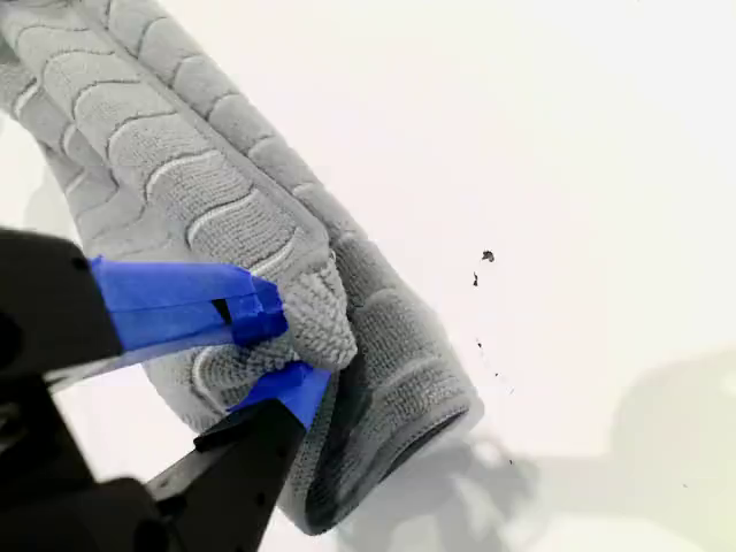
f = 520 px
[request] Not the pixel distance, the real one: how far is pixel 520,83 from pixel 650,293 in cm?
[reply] 7.0 cm
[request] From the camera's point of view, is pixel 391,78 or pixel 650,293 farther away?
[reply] pixel 391,78
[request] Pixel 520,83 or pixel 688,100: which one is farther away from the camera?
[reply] pixel 520,83
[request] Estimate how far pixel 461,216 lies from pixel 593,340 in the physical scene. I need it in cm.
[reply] 5.4 cm
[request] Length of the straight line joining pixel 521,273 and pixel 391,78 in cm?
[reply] 7.8 cm
